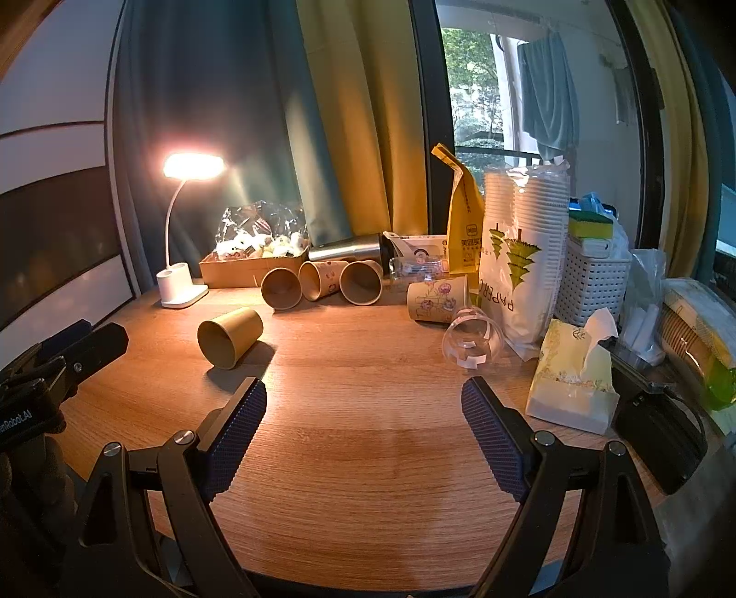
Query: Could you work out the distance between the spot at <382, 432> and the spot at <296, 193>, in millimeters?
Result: ~591 millimeters
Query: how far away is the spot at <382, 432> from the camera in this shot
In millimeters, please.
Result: ~240 millimeters
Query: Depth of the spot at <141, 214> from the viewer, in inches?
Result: ~23 inches
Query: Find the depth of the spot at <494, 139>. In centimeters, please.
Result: ~230 centimeters
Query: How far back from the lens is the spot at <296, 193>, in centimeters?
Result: ~65 centimeters
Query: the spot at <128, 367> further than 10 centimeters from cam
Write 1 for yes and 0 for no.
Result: 1
